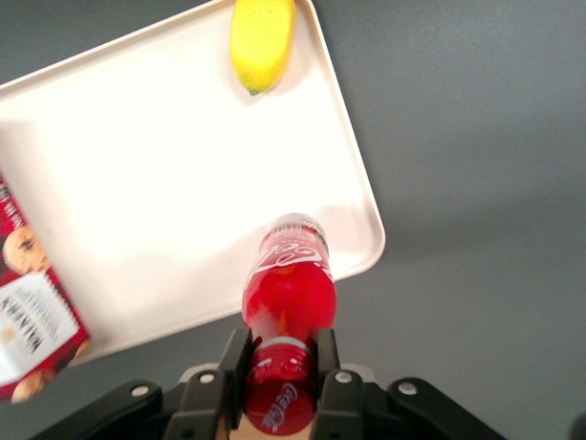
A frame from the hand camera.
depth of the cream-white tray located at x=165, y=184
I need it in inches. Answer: 13.4 inches from the camera.
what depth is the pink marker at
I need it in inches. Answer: I can't spot any pink marker.
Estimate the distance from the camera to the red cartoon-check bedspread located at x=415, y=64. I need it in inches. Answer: I can't spot any red cartoon-check bedspread.
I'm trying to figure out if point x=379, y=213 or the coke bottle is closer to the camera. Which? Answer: The coke bottle is closer to the camera.
